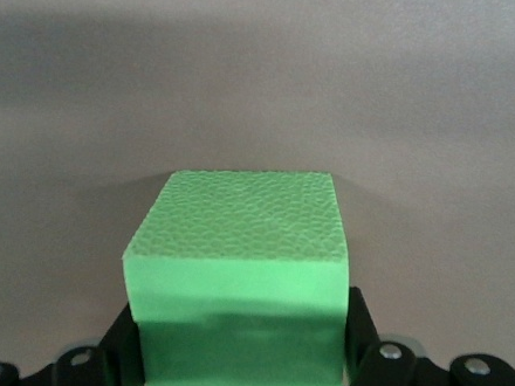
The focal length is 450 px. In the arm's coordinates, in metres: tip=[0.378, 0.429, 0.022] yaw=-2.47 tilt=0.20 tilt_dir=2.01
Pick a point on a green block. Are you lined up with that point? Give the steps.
Green block: pixel (235, 266)
Going straight down, the gripper lands at: (249, 304)
Gap right in the picture ≈ 0.000 m
Gap up in the picture ≈ 0.036 m
Picture right, in the arm's axes = (cos(yaw), sin(yaw)) = (cos(-2.47), sin(-2.47)) = (-0.783, -0.622)
Picture up, in the arm's axes = (-sin(yaw), cos(yaw)) = (0.622, -0.783)
Move = gap right × picture right + gap up × picture up = 0.000 × (-0.783, -0.622) + 0.036 × (0.622, -0.783) = (0.022, -0.028) m
Goal = tip + move = (0.378, 0.429) + (0.022, -0.028) = (0.400, 0.401) m
Length of the move = √(0.022² + (-0.028)²) = 0.036 m
Lined up (within 0.02 m)? 0.036 ≥ 0.02, so no
